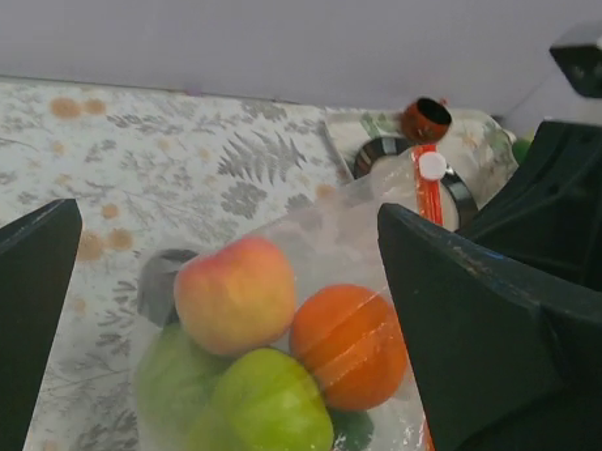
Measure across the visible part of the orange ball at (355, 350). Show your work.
Actual size ≈ 7.2 cm
Opposite edges: (316, 293), (388, 397)
Size in the image = √((388 − 316)² + (397 − 293)²) = 126 px
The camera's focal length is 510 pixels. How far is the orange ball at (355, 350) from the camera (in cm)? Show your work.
Depth = focal length × actual size / size in the image = 510 × 7.2 / 126 = 29.1 cm
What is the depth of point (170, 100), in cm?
75.5
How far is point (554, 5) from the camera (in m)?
0.853
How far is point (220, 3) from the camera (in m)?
0.687
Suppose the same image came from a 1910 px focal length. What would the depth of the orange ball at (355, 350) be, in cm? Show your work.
Depth = focal length × actual size / size in the image = 1910 × 7.2 / 126 = 109.1 cm
